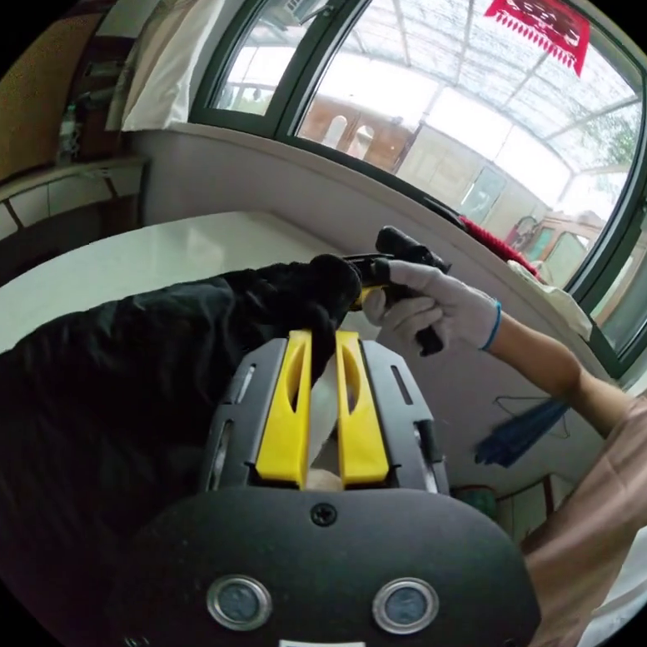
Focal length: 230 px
**Distance of point (307, 227) from the lens, in mm? A rough figure will do.**
649

**Distance of point (186, 275) from the lens, in mm? A rough figure will do.**
312

**Distance of point (390, 202) from the lens, in mm? A rough figure will do.**
526

**Distance of point (357, 203) from the lens, in mm? A rough figure will do.**
561

**Distance of point (170, 217) from the lens, in mm? A rough figure will do.**
871

